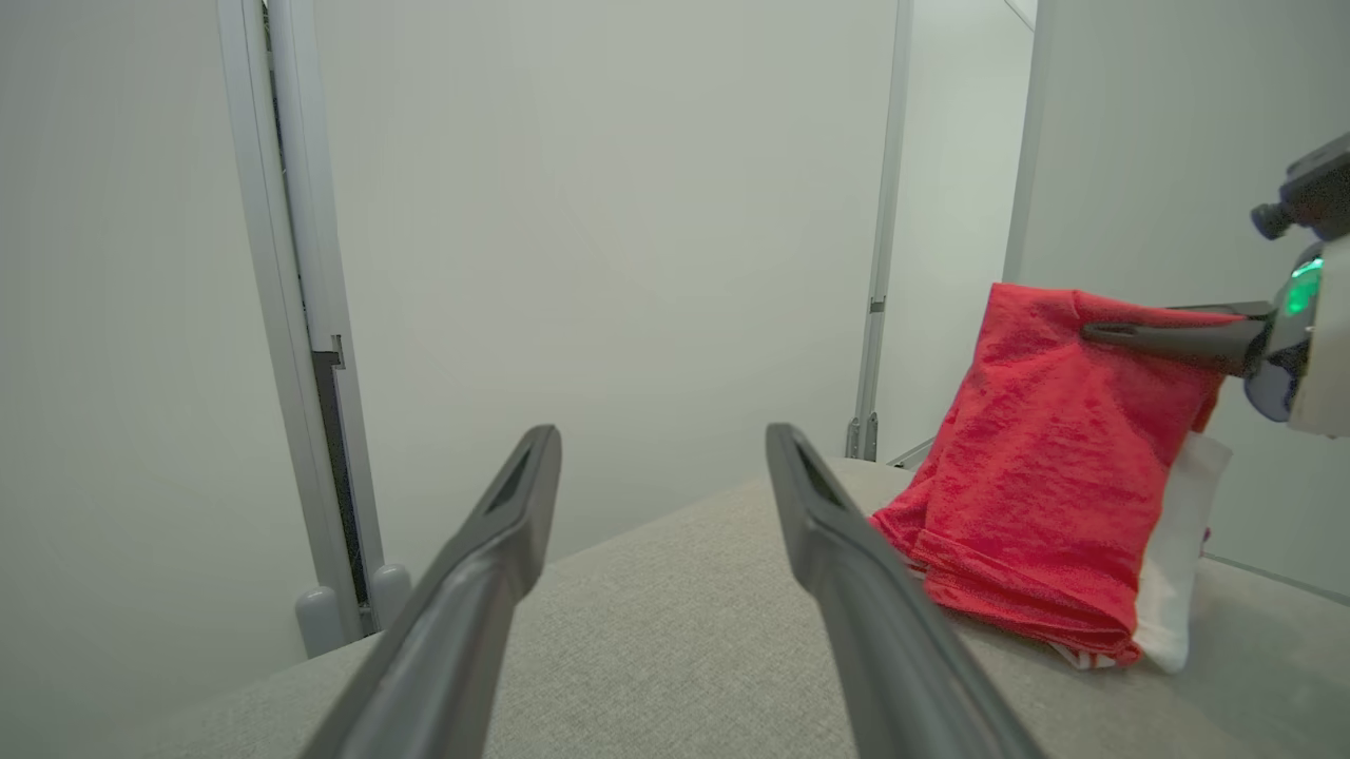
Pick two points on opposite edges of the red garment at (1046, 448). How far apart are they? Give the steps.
Physical size: about 19.9 cm
Opposite edges: (994, 623), (1092, 295)
Apparent size = sqrt((1092 - 994)^2 + (623 - 295)^2) = 342 px
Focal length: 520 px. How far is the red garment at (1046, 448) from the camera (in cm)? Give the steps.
Depth = focal length * physical size / apparent size = 520 * 19.9 / 342 = 30.3 cm
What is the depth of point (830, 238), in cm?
99.6
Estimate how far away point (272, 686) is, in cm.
26.6
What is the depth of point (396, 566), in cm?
57.6
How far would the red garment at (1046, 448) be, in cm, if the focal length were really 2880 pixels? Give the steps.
Depth = focal length * physical size / apparent size = 2880 * 19.9 / 342 = 167.6 cm
